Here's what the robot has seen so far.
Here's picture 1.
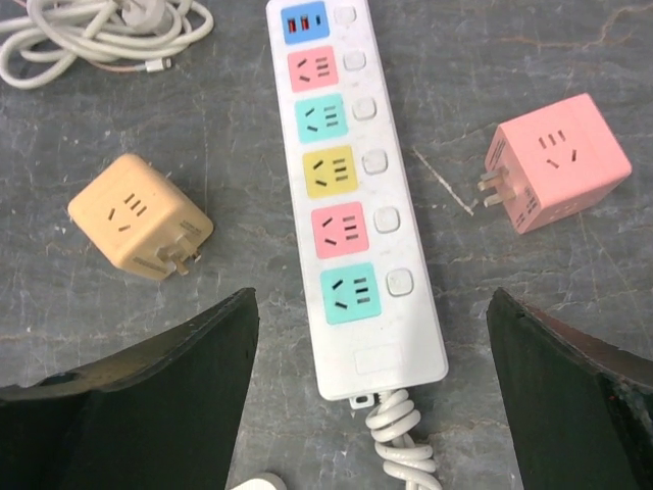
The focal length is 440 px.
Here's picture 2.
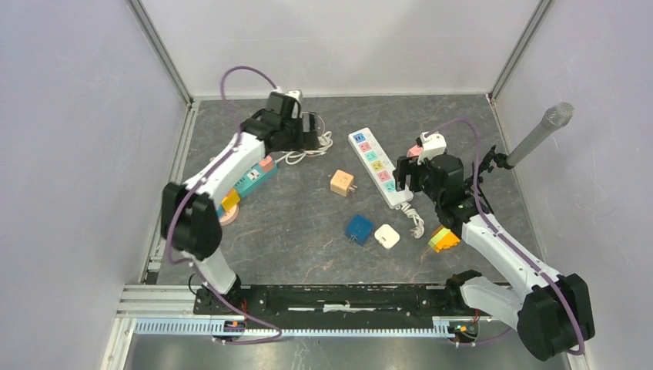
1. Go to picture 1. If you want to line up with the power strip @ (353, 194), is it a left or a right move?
left
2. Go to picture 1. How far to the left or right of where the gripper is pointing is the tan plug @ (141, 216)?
14.3cm to the left
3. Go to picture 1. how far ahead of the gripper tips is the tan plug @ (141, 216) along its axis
10.2cm
